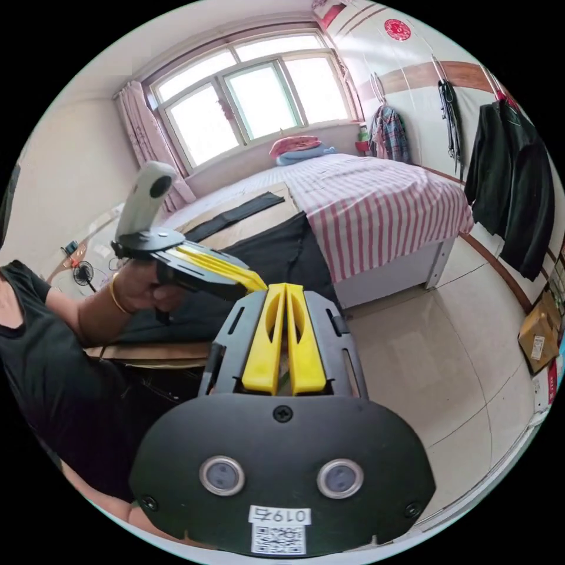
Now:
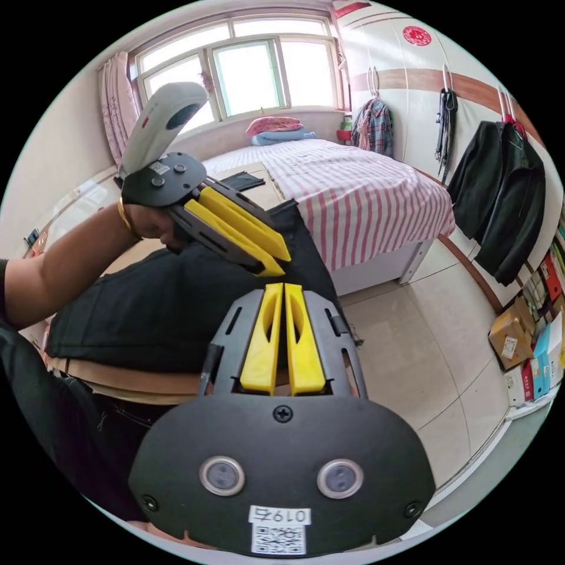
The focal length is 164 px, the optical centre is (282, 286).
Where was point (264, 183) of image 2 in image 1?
[284, 200]
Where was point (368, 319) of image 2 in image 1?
[394, 326]
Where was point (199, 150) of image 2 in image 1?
[228, 174]
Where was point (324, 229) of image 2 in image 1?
[338, 237]
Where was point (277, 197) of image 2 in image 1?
[293, 211]
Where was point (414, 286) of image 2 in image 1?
[441, 291]
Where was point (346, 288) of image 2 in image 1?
[370, 295]
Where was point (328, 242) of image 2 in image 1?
[343, 249]
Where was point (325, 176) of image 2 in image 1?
[338, 188]
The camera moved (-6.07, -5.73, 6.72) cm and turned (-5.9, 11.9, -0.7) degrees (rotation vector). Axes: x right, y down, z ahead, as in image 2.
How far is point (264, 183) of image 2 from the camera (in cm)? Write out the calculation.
Match in image 1: (284, 200)
Lens distortion: too large to triangulate
Depth by eye ≈ 64.8 cm
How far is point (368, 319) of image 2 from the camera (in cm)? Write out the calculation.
Match in image 1: (394, 326)
Lens distortion: too large to triangulate
Depth by eye ≈ 111.9 cm
